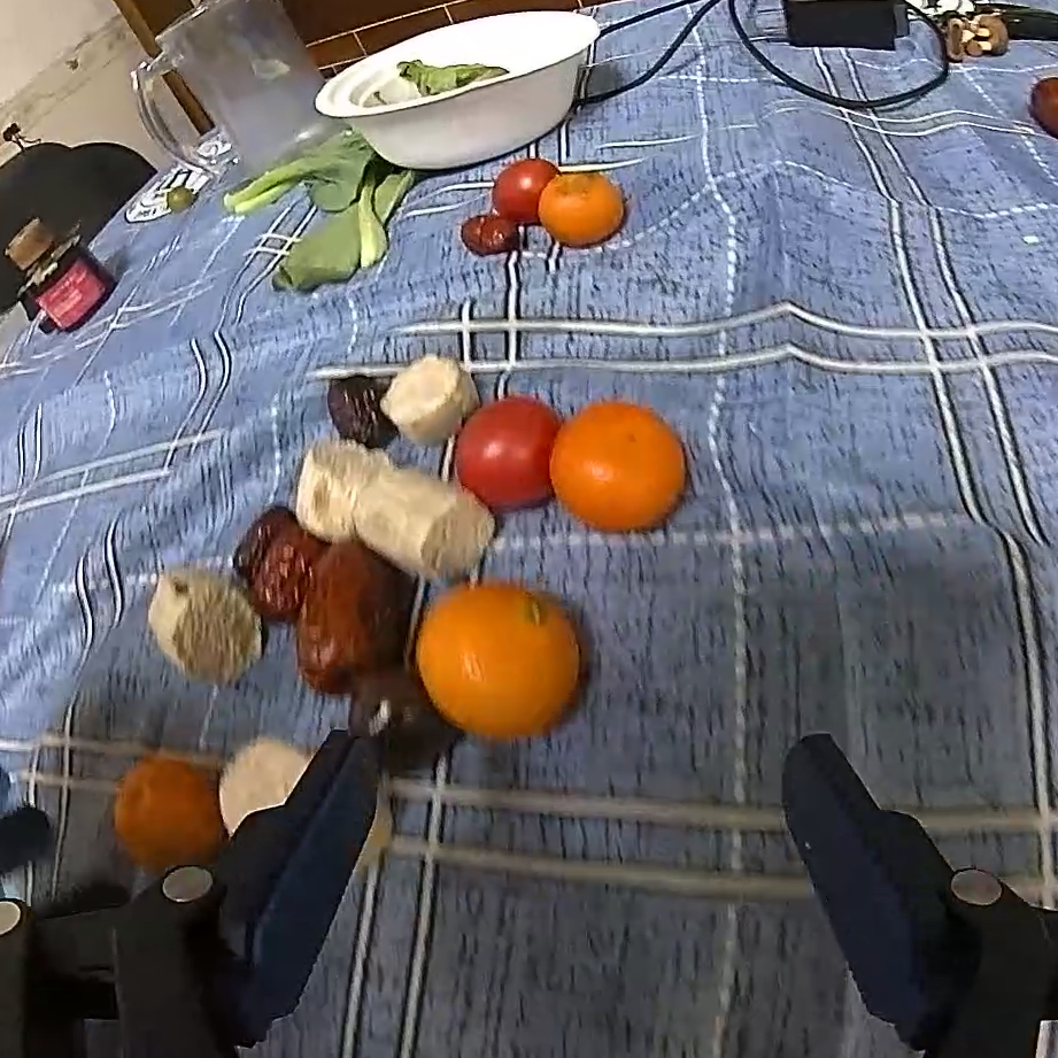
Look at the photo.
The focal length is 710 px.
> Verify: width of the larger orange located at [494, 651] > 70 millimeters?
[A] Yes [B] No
[B] No
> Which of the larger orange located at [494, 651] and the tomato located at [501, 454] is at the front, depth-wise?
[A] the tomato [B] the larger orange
[B] the larger orange
